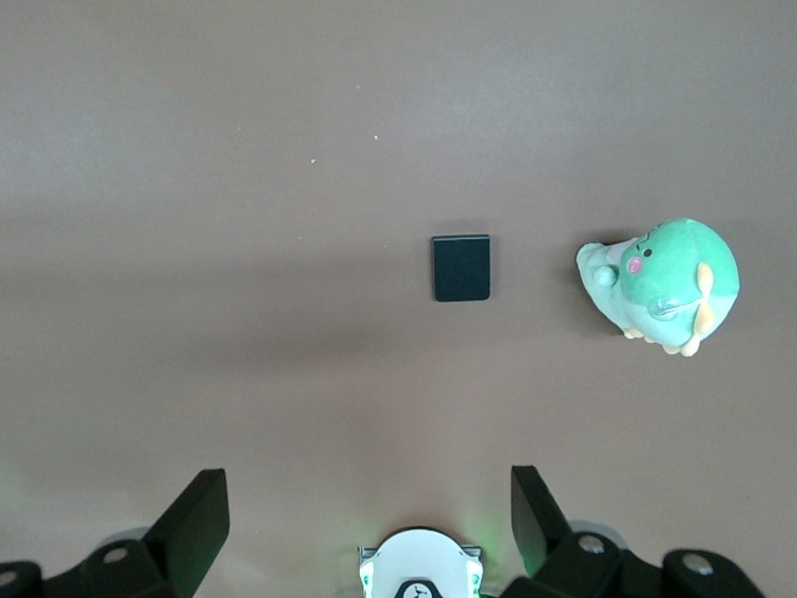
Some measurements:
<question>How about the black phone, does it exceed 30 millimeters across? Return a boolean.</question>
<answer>true</answer>
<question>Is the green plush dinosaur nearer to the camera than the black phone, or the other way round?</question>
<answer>the green plush dinosaur</answer>
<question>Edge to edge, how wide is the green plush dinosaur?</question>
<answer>160 millimeters</answer>
